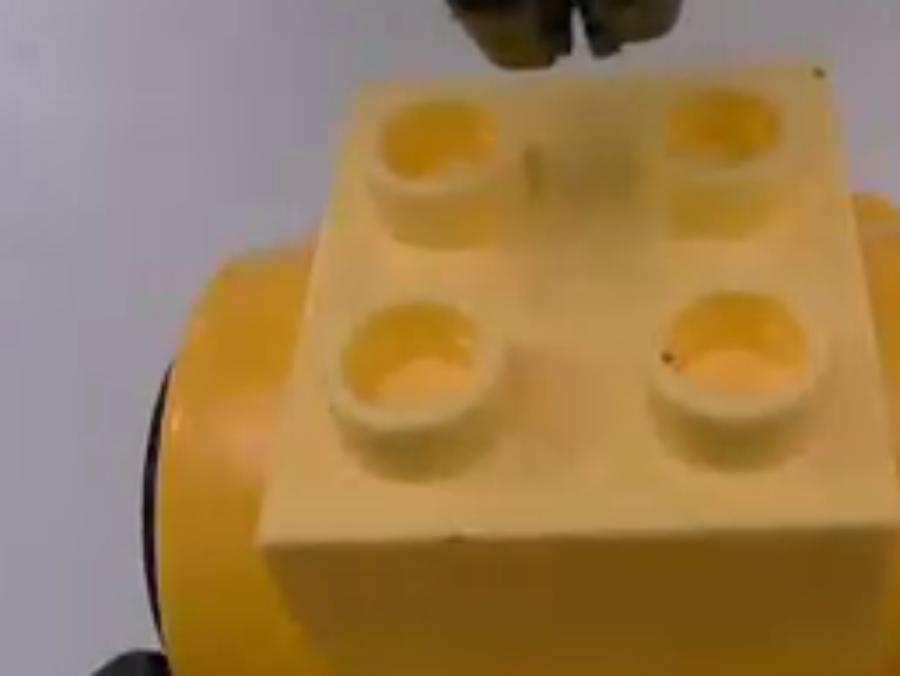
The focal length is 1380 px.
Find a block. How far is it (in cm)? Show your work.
Position in the image: (583, 467)
Opposite edges: (285, 407), (880, 376)
Apparent size = √((880 - 285)² + (407 - 376)²) = 596 px
Actual size ≈ 3.2 cm
Depth = focal length × actual size / apparent size = 1380 × 3.2 / 596 = 7.4 cm
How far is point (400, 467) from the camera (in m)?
0.071
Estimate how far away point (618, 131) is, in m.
0.085
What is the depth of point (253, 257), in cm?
10.0
